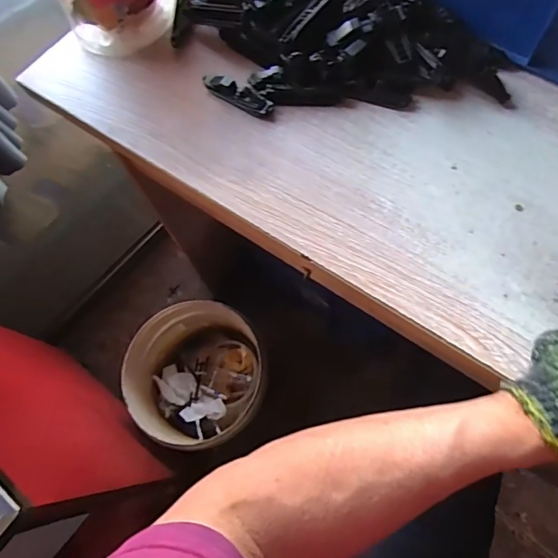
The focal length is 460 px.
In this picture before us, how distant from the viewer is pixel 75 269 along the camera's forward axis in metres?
1.342

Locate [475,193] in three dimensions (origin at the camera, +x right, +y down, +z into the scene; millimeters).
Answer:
(174, -76, 396)

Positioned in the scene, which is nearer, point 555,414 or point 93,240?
point 555,414

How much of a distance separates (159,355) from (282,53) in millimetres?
737

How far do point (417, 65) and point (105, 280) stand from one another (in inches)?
36.43

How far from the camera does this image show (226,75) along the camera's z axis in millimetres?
447

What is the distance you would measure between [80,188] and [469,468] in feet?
3.982

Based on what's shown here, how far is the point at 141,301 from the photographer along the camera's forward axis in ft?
3.839

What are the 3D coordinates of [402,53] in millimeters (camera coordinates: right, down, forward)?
(118, -217, 418)

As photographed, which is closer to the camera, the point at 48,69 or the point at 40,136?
the point at 48,69

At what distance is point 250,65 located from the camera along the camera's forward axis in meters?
0.463

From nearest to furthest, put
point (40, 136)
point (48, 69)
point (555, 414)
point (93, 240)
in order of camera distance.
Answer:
point (555, 414) < point (48, 69) < point (40, 136) < point (93, 240)

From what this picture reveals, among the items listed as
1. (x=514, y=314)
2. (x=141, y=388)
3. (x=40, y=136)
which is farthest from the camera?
(x=40, y=136)

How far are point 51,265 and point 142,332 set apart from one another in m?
0.516

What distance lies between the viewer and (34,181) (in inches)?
44.75

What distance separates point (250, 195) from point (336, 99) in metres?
0.129

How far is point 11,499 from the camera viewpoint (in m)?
0.399

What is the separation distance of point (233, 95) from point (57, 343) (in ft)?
2.816

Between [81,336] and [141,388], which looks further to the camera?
[81,336]

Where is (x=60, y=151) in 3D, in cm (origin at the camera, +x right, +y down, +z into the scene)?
(-54.6, -32.3, 115.8)

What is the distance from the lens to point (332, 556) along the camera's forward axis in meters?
0.311

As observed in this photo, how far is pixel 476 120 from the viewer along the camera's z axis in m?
0.418

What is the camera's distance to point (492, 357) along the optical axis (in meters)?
0.353
